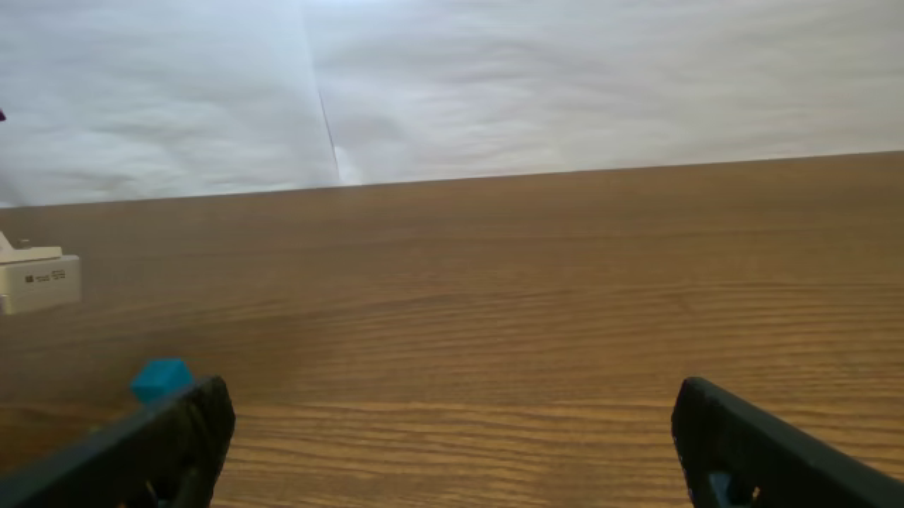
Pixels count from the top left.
Compared with the fingertips, the small blue cube at (164, 376) sits off to the side by 21.0 centimetres to the left.
Along the gripper's pointing direction, the small blue cube at (164, 376) lies ahead of the fingertips by 17.5 centimetres.
